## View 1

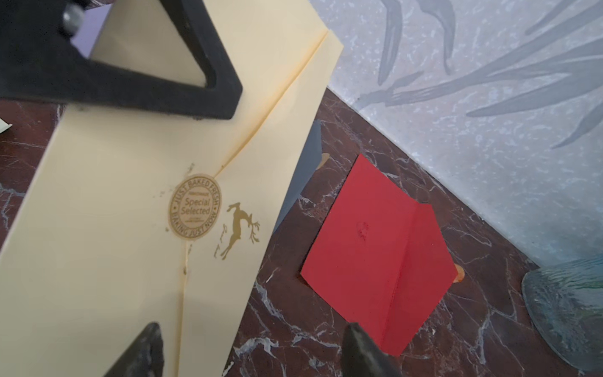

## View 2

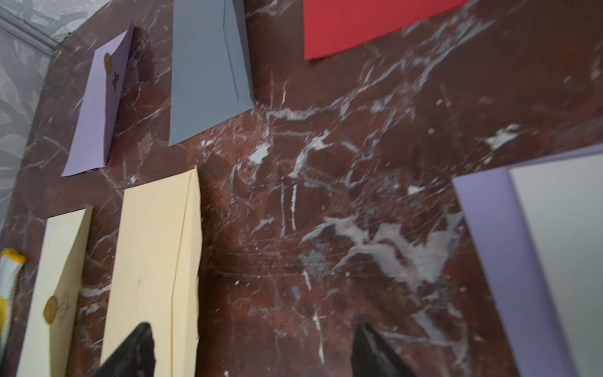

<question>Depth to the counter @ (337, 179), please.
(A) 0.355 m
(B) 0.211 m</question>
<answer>B</answer>
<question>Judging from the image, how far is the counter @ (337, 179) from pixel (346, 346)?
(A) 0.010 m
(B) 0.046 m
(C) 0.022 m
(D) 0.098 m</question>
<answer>D</answer>
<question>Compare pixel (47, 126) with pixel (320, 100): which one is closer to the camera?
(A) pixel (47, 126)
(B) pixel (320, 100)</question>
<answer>B</answer>
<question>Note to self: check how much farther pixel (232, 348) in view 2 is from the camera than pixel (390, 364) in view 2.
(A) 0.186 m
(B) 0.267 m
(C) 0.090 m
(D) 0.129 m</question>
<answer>D</answer>
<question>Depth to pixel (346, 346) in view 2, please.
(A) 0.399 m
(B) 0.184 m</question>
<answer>B</answer>
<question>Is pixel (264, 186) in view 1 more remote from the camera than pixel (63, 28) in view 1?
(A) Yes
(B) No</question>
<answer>A</answer>
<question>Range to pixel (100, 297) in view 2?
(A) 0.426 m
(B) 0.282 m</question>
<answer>B</answer>
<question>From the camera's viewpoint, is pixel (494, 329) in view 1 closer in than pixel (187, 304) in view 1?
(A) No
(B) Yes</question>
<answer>A</answer>
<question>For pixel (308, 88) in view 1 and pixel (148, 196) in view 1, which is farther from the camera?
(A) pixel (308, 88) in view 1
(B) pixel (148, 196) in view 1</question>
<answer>A</answer>
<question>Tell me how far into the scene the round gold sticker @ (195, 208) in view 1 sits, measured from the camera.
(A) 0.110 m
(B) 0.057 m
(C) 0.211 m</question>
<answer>A</answer>
